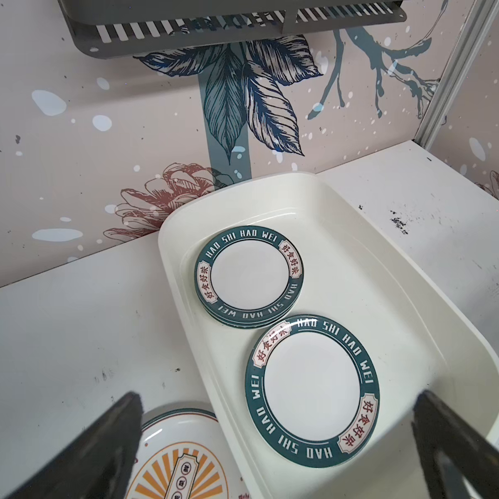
Looking at the image, how far left or right of the fingertips is the green-rimmed round white plate at (185,466)? Answer in inches.
4.2 to the left
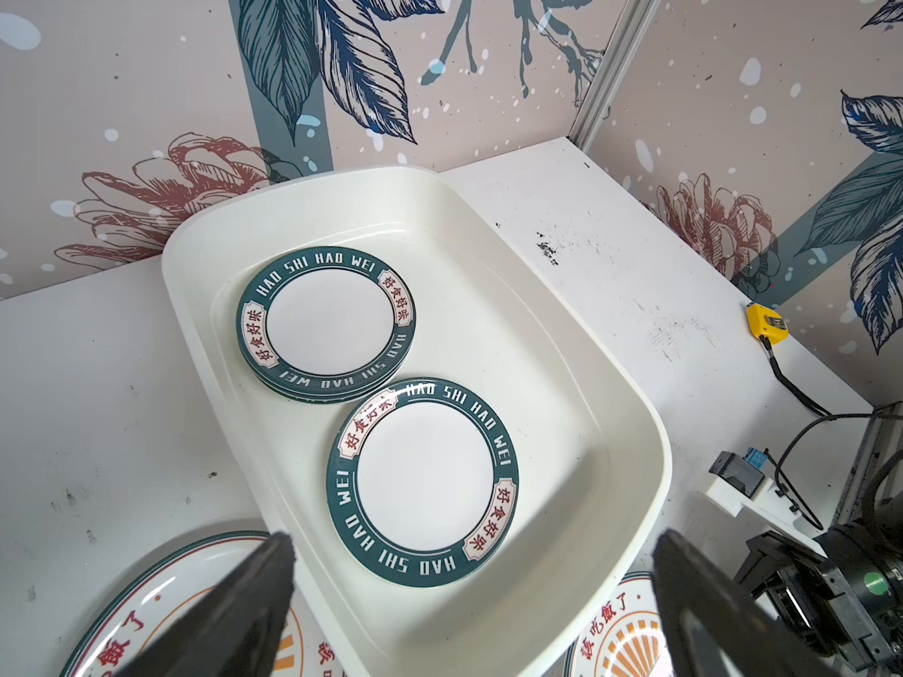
Looking at the image, how far left or right of the fingertips is the green-rimmed round white plate at (325,308)? Answer in inches.
6.4 to the left
